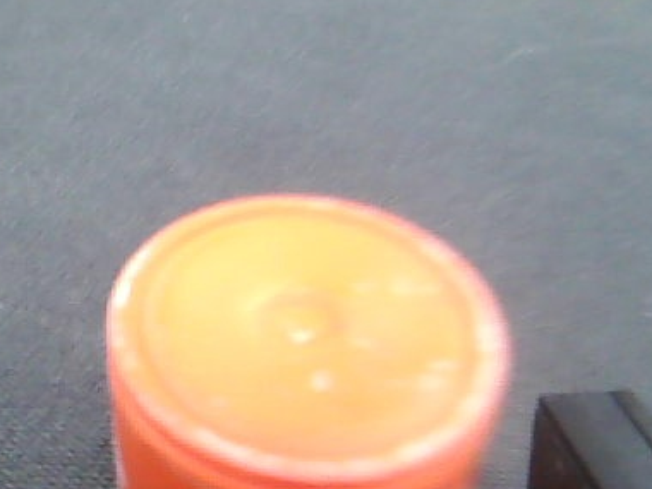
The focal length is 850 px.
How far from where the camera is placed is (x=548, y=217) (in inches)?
9.36

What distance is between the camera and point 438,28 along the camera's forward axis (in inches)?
12.37

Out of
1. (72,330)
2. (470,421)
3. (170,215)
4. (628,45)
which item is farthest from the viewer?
(628,45)

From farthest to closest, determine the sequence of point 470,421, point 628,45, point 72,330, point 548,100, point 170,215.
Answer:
1. point 628,45
2. point 548,100
3. point 170,215
4. point 72,330
5. point 470,421

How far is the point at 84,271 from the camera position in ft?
0.638

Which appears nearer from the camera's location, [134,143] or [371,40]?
[134,143]

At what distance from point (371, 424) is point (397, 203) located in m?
0.143

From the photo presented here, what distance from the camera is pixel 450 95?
27.9cm

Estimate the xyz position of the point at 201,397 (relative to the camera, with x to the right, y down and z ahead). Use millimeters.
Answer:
(-14, 17, 92)

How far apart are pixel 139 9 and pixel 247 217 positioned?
203 millimetres

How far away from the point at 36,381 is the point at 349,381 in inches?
3.71

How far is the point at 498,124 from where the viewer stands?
0.270 meters

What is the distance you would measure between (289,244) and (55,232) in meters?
0.108

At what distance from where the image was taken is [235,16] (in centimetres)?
30.1

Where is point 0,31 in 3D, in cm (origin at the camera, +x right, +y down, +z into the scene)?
(-10.8, -7.1, 27.1)

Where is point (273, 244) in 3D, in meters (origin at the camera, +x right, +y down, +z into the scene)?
(-0.007, 0.000, 0.112)

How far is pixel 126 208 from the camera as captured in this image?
0.697ft

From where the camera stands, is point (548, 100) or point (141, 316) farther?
point (548, 100)

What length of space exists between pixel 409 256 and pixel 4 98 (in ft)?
0.564

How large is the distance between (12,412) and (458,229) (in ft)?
0.398

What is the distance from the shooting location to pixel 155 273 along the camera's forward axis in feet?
0.351

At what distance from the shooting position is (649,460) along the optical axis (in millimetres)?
95

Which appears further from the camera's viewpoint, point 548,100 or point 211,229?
point 548,100
